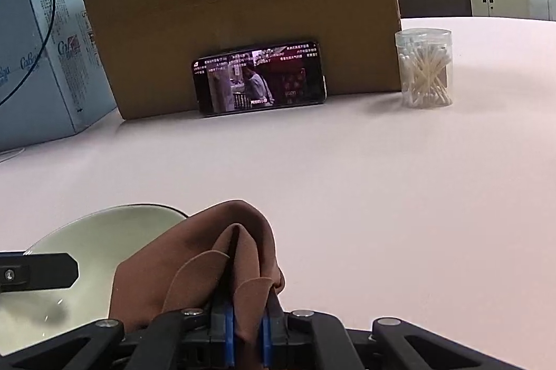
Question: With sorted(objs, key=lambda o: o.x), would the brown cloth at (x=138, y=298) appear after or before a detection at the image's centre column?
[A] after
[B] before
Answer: B

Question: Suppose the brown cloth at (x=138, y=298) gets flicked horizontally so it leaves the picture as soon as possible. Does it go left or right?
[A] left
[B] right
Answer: A

